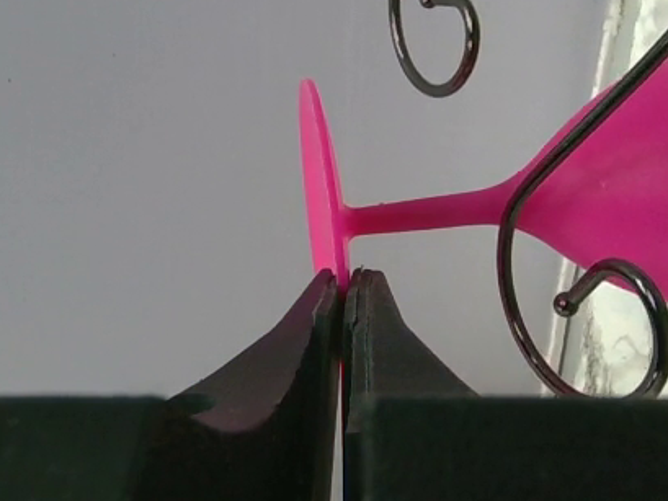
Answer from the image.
Camera-wise, point column 270, row 340 or point column 330, row 103, which is closer?
Point column 270, row 340.

What's the z-distance of point column 382, row 245 from the camera? Say it as you would aloud.
Fifty-five centimetres.

checking depth order, point column 2, row 139 or point column 142, row 268 nearer the camera?
Point column 2, row 139.

I want to know how far point column 108, row 381 is from point column 234, row 250. Say it as you would aloud.
Fourteen centimetres.

So how far away from us is point column 234, row 250 in this picture? Say it as you would aloud.
Fifty centimetres.

How far is point column 108, row 381 from me, looking through this camera? Say it as you would aloud.
Fifty centimetres.

